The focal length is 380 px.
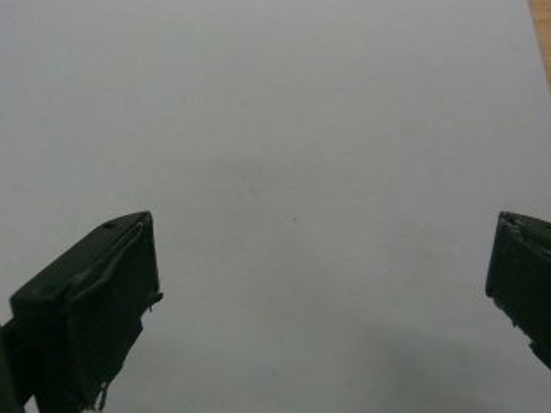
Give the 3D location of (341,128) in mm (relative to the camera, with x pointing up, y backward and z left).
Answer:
(39, -187, -33)

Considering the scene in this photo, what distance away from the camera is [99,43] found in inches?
9.43

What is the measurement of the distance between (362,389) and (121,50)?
0.751ft

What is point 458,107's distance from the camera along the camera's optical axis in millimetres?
193

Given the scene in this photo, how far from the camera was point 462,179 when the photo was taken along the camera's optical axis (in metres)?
0.167

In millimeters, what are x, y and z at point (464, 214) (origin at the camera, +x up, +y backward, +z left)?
(-3, -156, -80)

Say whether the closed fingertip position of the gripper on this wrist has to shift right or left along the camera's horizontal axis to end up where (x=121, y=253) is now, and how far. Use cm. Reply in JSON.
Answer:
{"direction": "left", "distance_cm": 4.4}

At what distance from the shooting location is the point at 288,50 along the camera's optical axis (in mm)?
225

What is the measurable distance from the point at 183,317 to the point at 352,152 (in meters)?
0.105

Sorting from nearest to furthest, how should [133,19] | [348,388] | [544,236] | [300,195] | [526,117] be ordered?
1. [544,236]
2. [348,388]
3. [300,195]
4. [526,117]
5. [133,19]

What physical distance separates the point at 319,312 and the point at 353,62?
15.0 centimetres

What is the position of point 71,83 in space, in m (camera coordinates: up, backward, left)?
(0.071, -0.217, 0.117)

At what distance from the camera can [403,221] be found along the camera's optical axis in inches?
6.12

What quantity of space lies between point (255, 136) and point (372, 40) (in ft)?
0.353

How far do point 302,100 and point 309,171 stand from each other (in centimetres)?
4.9

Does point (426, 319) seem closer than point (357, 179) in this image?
Yes

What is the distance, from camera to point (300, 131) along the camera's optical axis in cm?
18.6

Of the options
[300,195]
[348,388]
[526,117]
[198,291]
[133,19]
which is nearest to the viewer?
[348,388]

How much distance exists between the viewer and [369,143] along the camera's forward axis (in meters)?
0.180

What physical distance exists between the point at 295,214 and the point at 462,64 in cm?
14.3

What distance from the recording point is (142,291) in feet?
0.272

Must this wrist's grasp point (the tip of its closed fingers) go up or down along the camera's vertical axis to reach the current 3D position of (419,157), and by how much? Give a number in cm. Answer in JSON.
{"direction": "up", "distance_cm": 3.0}

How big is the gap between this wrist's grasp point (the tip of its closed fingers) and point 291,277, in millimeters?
38

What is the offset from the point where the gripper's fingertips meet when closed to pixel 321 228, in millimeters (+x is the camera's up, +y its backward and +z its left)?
(-2, -43, -6)

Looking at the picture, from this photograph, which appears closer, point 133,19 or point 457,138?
point 457,138

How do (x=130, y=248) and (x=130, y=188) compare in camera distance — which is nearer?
(x=130, y=248)

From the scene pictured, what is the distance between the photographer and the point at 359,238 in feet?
0.498
